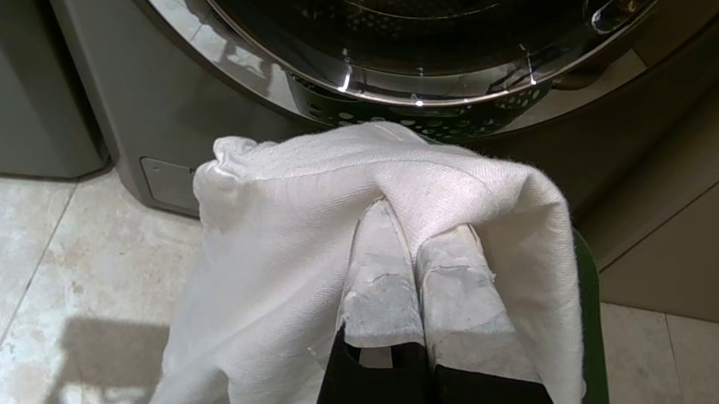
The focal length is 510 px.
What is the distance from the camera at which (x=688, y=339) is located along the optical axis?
0.861 m

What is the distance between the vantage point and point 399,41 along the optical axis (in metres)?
0.488

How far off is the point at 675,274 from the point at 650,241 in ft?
0.359

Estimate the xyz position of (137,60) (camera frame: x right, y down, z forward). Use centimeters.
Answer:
(-23.0, -14.6, 55.1)

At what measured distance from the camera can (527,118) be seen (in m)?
0.529

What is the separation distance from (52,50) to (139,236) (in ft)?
0.941

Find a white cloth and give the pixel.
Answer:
[300, 257]

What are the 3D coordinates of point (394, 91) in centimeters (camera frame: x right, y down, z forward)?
(3.5, -10.8, 51.6)

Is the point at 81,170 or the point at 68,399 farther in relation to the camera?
the point at 81,170

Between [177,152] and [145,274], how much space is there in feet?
0.681

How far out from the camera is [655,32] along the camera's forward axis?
444mm

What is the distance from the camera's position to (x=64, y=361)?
68.0cm

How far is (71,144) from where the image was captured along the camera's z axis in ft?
2.456

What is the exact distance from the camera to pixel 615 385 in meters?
0.799

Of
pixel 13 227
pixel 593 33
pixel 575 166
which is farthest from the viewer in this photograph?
pixel 13 227

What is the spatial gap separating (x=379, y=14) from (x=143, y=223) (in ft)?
1.721

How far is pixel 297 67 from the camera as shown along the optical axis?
51.0 centimetres

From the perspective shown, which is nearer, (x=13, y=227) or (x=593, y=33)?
(x=593, y=33)
